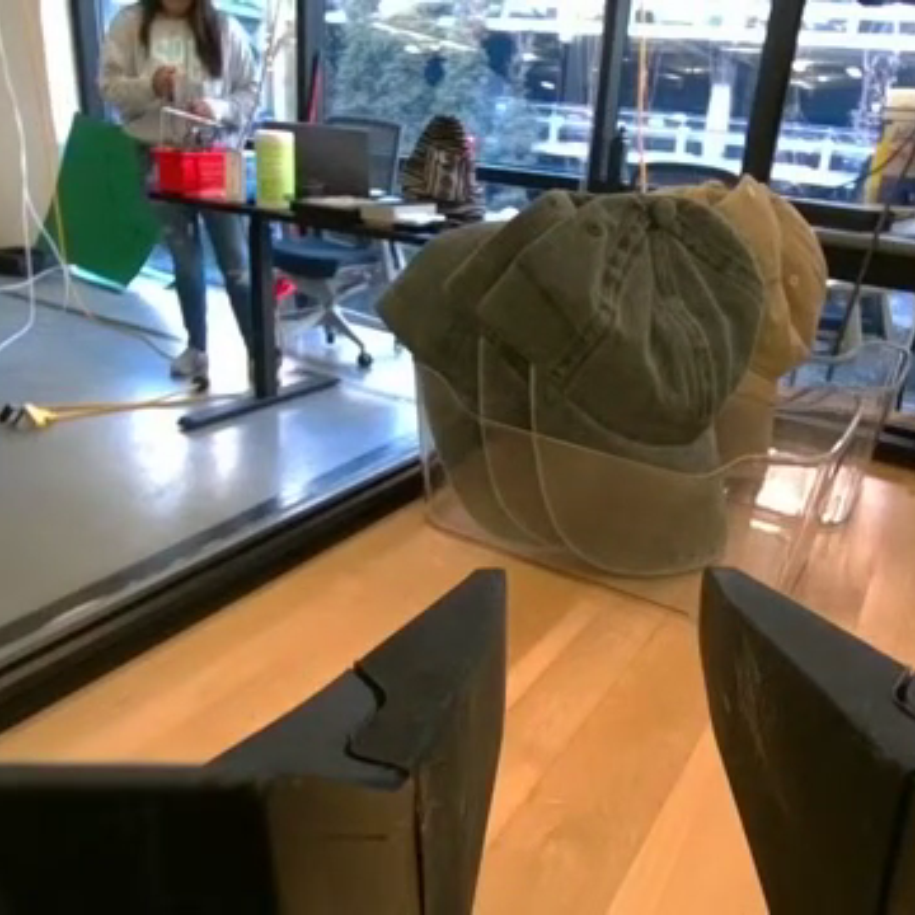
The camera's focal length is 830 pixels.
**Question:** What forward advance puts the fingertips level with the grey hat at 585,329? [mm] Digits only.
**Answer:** 353

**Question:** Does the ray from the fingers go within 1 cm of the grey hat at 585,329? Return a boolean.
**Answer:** false

